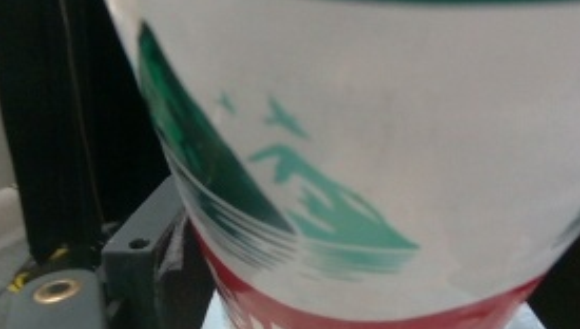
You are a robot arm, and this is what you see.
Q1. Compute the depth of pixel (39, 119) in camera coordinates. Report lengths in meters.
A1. ~1.46 m

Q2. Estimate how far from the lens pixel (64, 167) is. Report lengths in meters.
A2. ~1.58 m

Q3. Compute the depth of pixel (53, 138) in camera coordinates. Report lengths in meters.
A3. ~1.51 m

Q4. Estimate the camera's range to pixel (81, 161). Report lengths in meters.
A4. ~1.61 m

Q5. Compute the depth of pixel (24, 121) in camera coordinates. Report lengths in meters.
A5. ~1.43 m

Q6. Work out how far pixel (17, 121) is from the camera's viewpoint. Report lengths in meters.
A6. ~1.41 m

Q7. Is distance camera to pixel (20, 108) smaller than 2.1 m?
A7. yes

